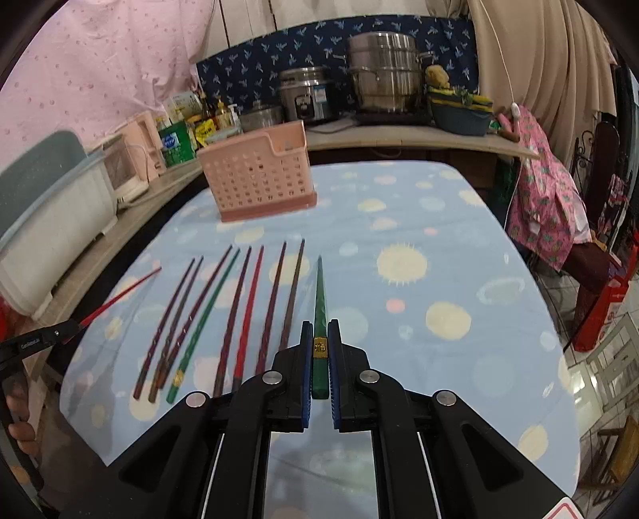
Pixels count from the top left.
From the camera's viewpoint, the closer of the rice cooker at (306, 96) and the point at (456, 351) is the point at (456, 351).
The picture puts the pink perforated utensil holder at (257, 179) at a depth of 0.382 meters.
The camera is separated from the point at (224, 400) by 0.064 meters.
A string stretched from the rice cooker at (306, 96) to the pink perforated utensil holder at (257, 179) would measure 0.655 meters.
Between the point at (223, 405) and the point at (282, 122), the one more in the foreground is the point at (223, 405).
